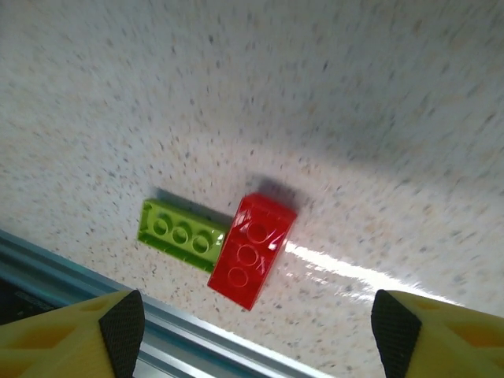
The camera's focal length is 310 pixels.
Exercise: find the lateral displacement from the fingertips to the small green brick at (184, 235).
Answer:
Left: 49mm.
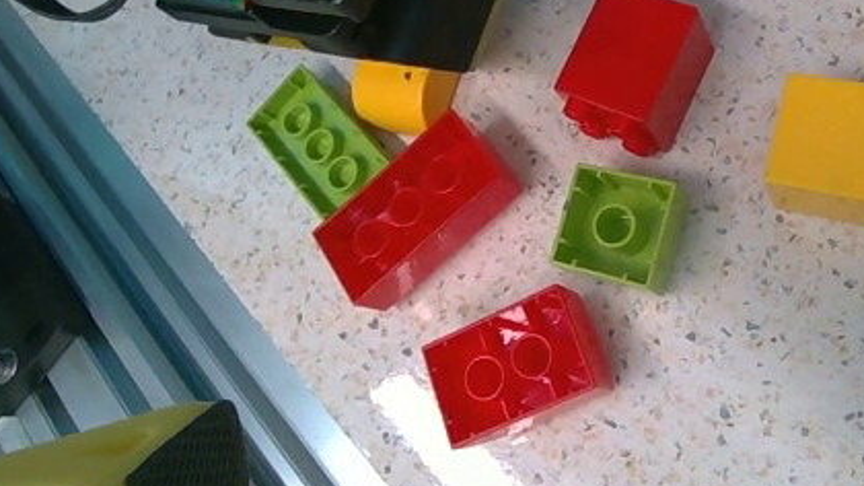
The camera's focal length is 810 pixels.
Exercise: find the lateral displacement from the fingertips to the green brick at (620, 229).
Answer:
Right: 19mm.
